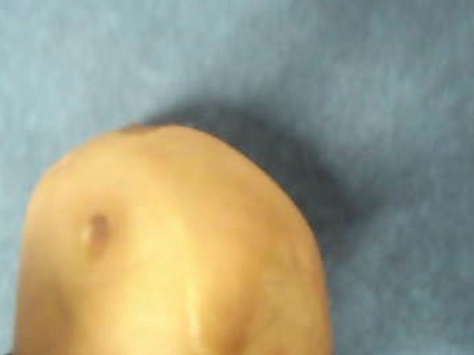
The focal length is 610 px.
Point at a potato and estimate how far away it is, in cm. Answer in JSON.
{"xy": [172, 346], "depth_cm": 8.6}
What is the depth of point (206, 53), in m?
0.14
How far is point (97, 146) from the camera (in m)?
0.11
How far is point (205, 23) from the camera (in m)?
0.13
